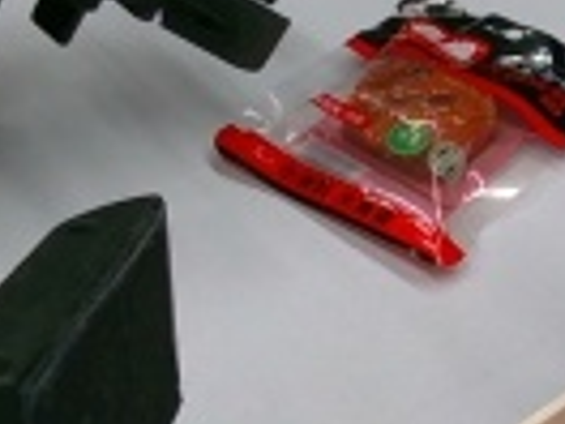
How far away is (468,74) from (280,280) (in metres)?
0.131

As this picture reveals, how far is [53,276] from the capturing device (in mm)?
83

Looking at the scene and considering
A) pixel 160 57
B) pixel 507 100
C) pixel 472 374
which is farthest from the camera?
pixel 160 57

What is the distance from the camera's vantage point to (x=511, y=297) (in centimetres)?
32.5

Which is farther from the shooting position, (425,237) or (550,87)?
(550,87)

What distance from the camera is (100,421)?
80mm

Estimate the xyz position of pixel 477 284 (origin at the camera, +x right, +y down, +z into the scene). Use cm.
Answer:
(7.1, 2.6, 33.0)

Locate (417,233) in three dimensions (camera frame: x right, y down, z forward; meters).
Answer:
(0.050, 0.008, 0.337)

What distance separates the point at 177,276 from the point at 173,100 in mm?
105

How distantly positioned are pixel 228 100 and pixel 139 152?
1.92 inches

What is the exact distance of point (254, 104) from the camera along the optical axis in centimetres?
41.2

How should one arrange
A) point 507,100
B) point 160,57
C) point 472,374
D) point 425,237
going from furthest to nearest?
point 160,57, point 507,100, point 425,237, point 472,374

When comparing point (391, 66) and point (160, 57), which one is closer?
point (391, 66)

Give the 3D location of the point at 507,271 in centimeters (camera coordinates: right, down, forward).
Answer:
(8.3, 2.2, 33.4)

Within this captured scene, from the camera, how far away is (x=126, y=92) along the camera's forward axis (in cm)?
42.1

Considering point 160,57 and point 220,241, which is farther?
point 160,57

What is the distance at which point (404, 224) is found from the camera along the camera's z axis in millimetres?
340

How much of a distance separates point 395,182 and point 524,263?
0.059 m

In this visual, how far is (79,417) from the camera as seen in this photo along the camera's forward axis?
0.248 ft

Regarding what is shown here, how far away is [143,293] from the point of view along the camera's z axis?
88 millimetres

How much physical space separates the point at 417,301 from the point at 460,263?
0.025 metres

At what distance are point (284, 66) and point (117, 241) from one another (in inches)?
13.94

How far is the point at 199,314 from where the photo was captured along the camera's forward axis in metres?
0.325
